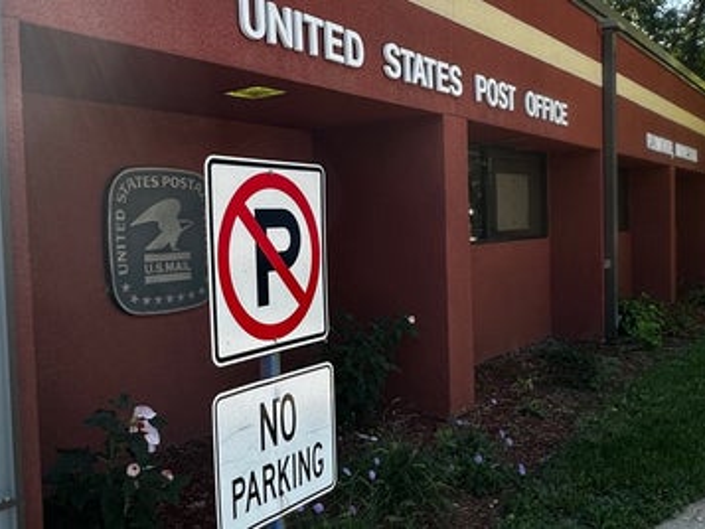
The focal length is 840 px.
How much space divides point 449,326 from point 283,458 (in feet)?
11.9

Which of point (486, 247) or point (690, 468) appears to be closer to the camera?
point (690, 468)

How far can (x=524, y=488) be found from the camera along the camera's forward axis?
4.51 m

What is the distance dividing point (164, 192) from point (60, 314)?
3.19ft

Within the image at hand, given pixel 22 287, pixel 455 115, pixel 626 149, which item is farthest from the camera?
pixel 626 149

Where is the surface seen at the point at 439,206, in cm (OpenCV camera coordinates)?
(58, -39, 568)

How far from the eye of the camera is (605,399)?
21.8 feet

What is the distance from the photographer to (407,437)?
5.40 metres

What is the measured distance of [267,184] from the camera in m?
2.21

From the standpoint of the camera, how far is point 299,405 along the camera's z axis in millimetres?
2307

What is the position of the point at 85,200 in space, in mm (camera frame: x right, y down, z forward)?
(-1458, -351, 4526)

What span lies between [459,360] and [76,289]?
8.93 ft

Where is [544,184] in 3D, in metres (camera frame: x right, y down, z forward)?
(2.10, -0.88, 9.28)

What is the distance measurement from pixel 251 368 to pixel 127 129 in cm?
196

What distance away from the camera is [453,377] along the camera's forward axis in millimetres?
5855

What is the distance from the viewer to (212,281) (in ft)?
6.61

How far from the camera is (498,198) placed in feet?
27.1

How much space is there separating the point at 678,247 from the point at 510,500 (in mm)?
11677

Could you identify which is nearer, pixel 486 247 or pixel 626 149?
pixel 486 247

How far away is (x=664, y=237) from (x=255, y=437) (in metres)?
10.6

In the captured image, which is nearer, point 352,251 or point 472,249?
point 352,251

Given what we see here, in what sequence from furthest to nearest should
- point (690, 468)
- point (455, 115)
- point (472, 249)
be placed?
point (472, 249) > point (455, 115) > point (690, 468)

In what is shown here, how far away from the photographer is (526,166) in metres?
8.89
